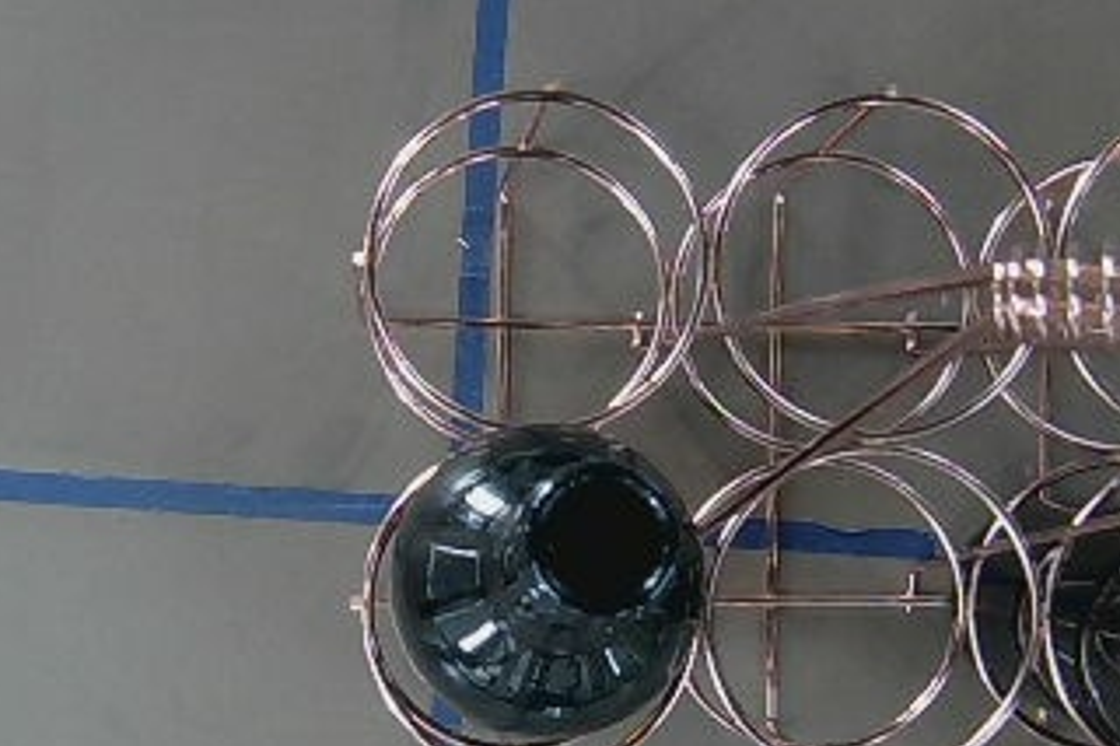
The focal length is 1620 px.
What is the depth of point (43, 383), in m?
0.516
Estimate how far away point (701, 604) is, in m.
0.380
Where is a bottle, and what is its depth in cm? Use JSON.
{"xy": [547, 548], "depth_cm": 26.7}
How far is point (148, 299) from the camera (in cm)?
51.6
